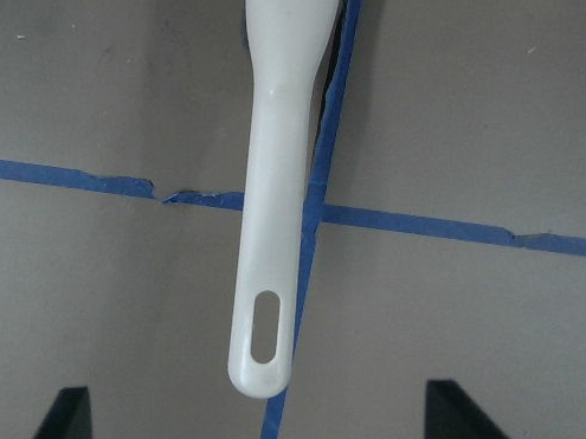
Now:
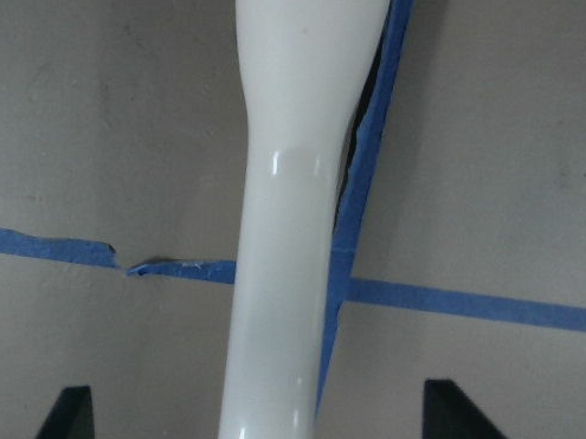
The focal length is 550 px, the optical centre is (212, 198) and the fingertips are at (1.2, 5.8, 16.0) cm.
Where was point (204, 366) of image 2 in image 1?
[217, 275]
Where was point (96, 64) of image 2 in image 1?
[144, 48]
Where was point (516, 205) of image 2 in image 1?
[439, 148]
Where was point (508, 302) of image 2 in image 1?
[438, 221]
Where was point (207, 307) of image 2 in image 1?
[221, 228]
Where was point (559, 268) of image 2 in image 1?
[473, 195]
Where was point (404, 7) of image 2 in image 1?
[354, 9]
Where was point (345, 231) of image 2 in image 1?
[319, 168]
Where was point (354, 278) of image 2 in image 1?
[327, 204]
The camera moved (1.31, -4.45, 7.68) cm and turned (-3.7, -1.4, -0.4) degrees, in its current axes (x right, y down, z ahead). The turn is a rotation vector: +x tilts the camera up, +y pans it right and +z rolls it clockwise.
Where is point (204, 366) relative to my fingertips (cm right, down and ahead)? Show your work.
Match in image 1: (217, 275)
Lens distortion: small
Without the rotation = (217, 275) rotated by (3.7, 1.4, 0.4) degrees = (230, 239)
Parallax in y = 239 - 366 = -127 px
Pixels from centre = 239 - 198 = 41 px
Depth = (focal length * move down - pixels from centre * move ahead) / parallax = (550 * (-4.45) - 41 * 7.68) / (-127) = (-2447.5 - 314.88) / (-127) = -2762.38 / (-127) = 21.8 cm
Right of the camera = (x - centre x) * depth / focal length = (204 - 212) * 21.8 / 550 = -0.3 cm
Down from the camera = (y - centre y) * depth / focal length = (366 - 198) * 21.8 / 550 = 6.7 cm
Offset = (right, down, depth) - fingertips = (-0.3, 6.7, 21.8) - (1.2, 5.8, 16.0) = (-1.5, 0.9, 5.8) cm
Is that point where the fingertips would close? no
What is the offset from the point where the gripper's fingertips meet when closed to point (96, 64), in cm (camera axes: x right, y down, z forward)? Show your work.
Match in image 1: (144, 48)
Lens distortion: small
Without the rotation = (144, 48) rotated by (3.7, 1.4, 0.4) degrees = (158, 9)
Parallax in x = 158 - 96 = 62 px
Pixels from centre = 158 - 212 = -54 px
Depth = (focal length * move right - pixels from centre * move ahead) / parallax = (550 * 1.31 - (-54) * 7.68) / 62 = (720.5 - (-414.72)) / 62 = 1135.22 / 62 = 18.3 cm
Right of the camera = (x - centre x) * depth / focal length = (96 - 212) * 18.3 / 550 = -3.9 cm
Down from the camera = (y - centre y) * depth / focal length = (64 - 198) * 18.3 / 550 = -4.5 cm
Offset = (right, down, depth) - fingertips = (-3.9, -4.5, 18.3) - (1.2, 5.8, 16.0) = (-5.1, -10.3, 2.3) cm
Is that point where the fingertips would close? no
